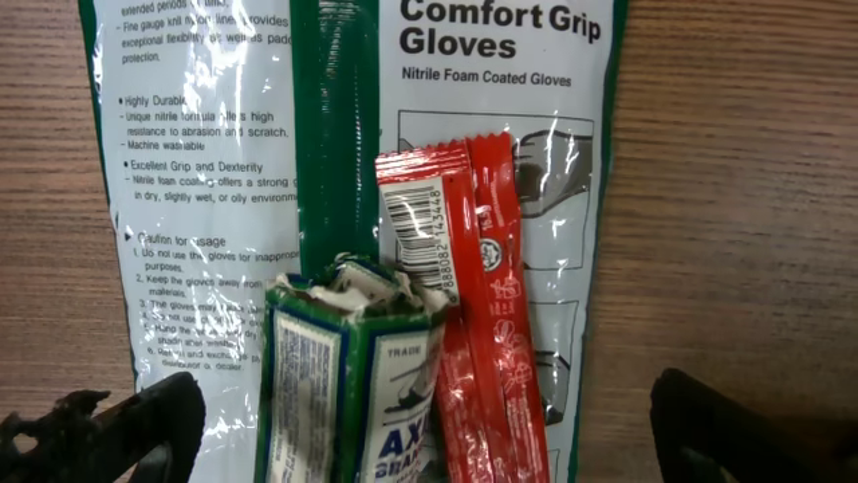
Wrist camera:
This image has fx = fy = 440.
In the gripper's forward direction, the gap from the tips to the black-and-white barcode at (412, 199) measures 3.0 centimetres.
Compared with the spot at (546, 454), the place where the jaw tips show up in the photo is higher.
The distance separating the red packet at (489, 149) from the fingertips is 6.0 centimetres.
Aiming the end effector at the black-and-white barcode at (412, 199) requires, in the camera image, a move up.
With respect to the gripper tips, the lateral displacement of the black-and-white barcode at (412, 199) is 0.4 centimetres to the left.
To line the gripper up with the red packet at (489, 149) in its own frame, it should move 1.6 centimetres to the right and 4.6 centimetres up.
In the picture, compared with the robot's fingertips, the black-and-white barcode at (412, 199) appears higher.
